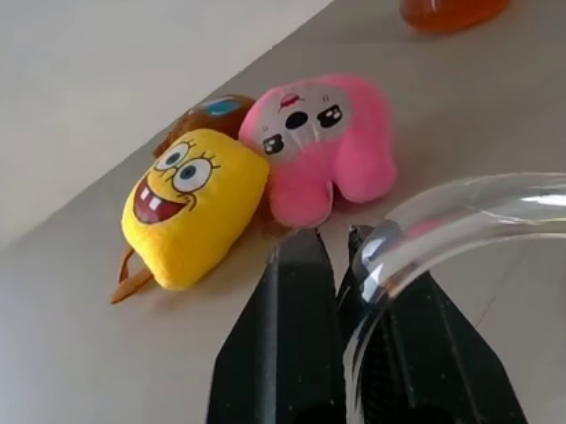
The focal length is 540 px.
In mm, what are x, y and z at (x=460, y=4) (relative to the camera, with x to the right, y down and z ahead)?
(145, -170, 438)

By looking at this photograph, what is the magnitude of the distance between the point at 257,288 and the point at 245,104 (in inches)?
12.26

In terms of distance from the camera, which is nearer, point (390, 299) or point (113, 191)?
point (390, 299)

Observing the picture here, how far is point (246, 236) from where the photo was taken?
0.33m

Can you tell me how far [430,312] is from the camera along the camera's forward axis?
0.231 feet

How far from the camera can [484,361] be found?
0.07m

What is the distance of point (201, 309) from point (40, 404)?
100mm

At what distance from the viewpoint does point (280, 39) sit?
706 millimetres

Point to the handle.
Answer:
(496, 210)

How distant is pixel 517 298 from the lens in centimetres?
19.2

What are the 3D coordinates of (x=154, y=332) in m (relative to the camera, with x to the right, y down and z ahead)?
(-0.070, 0.066, 0.294)

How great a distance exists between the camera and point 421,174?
0.31 meters

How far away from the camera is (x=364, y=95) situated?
0.31m

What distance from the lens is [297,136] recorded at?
310mm

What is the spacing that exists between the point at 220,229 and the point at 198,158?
0.146 ft

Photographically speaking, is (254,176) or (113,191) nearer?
(254,176)

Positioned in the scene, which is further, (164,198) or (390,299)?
(164,198)

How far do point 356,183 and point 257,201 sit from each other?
5.7cm
